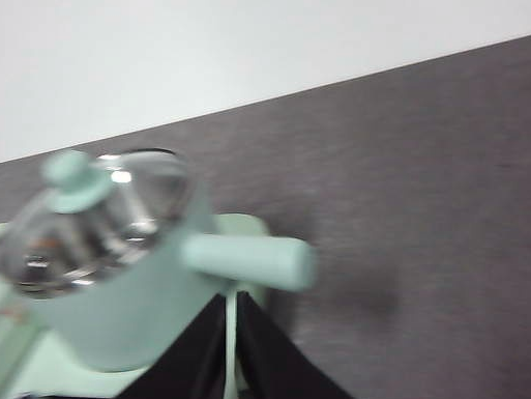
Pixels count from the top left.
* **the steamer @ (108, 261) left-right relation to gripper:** left
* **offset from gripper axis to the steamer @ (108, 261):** left 7.4 cm, then down 6.8 cm
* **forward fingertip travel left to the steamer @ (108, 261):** 14.8 cm
